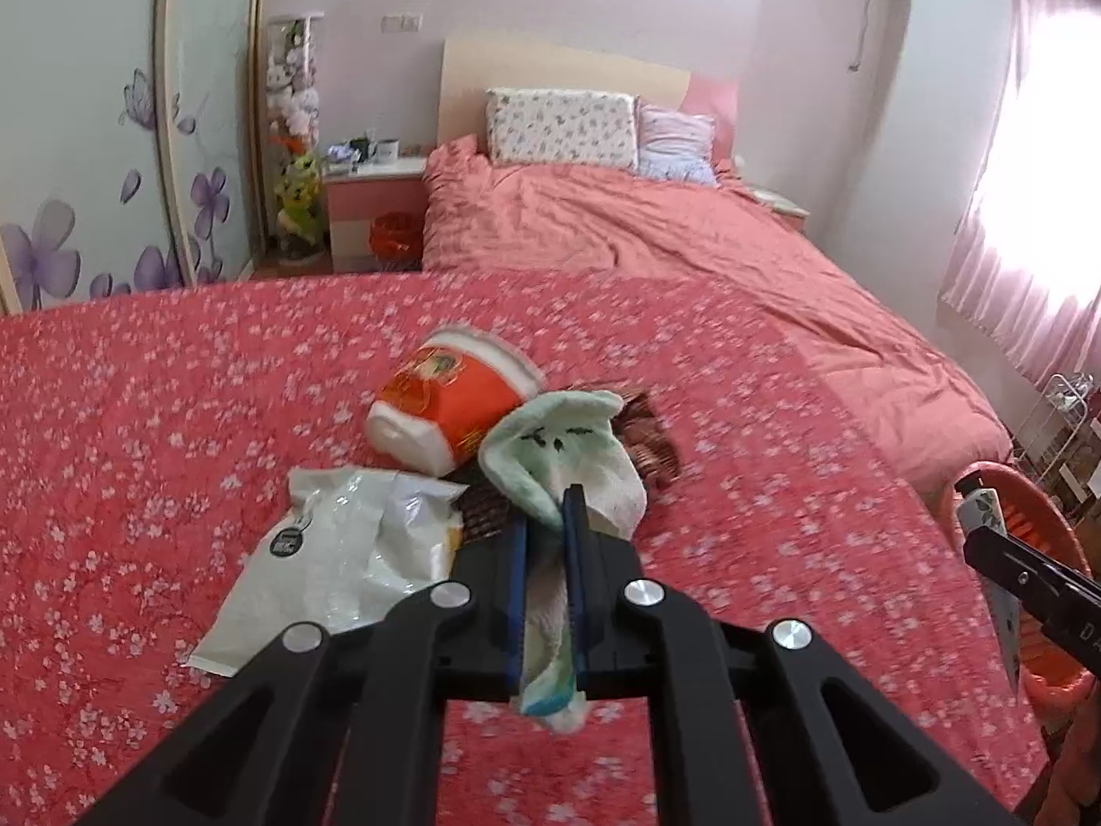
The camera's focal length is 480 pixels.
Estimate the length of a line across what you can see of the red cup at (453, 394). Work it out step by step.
True span ≈ 9.1 cm
Edge pixels: (392, 457), (506, 342)
Span in pixels = √((506 − 392)² + (457 − 342)²) = 162 px
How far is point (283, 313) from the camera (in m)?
0.352
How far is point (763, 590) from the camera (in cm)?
21.5
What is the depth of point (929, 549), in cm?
24.0
